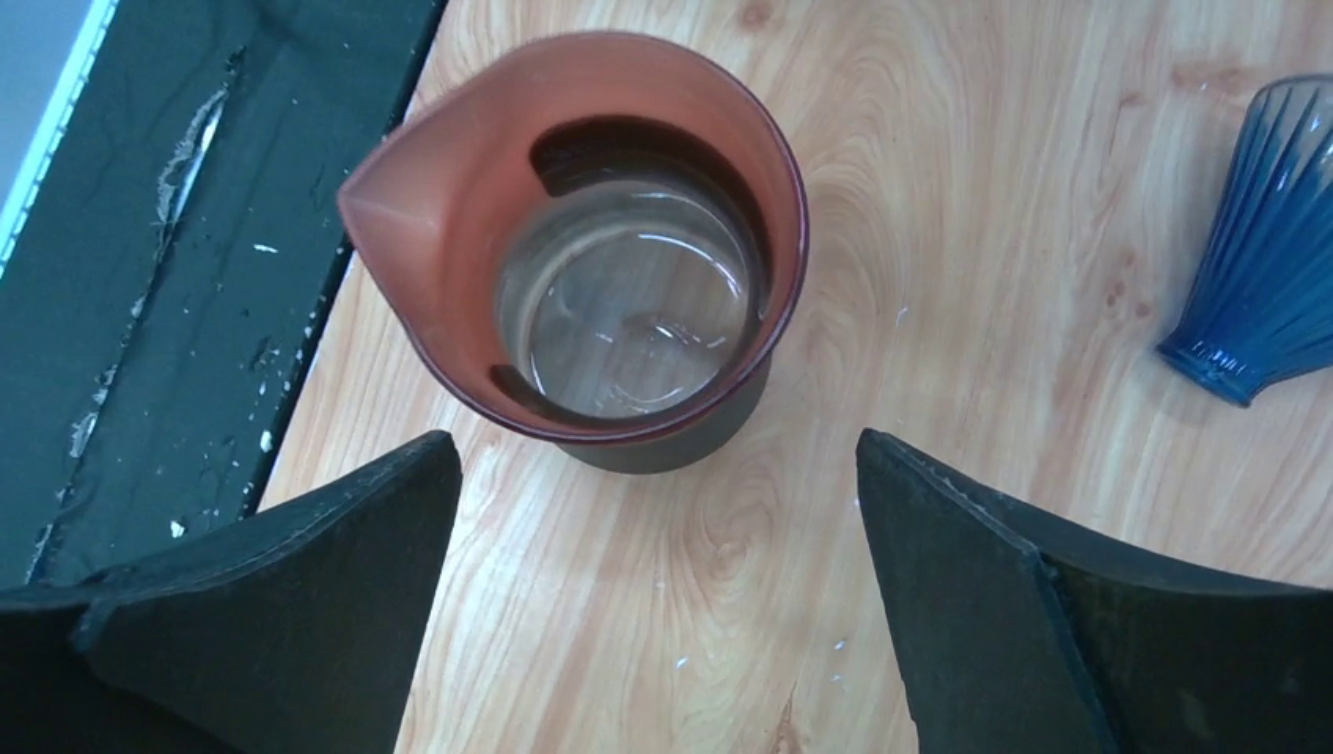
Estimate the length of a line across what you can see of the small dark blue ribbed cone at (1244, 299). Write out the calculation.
True size ≈ 9.0 cm
Opposite edges: (1244, 118), (1244, 406)
Apparent size = 406 − 118 = 288 px
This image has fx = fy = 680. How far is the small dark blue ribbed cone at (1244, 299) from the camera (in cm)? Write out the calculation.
Depth = focal length × true size ÷ apparent size = 680 × 9.0 ÷ 288 = 21.2 cm
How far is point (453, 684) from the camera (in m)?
0.23
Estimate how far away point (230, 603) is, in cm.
7.3
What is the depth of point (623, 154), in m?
0.15
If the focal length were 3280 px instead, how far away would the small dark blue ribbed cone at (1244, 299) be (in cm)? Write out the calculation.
Depth = focal length × true size ÷ apparent size = 3280 × 9.0 ÷ 288 = 102.5 cm
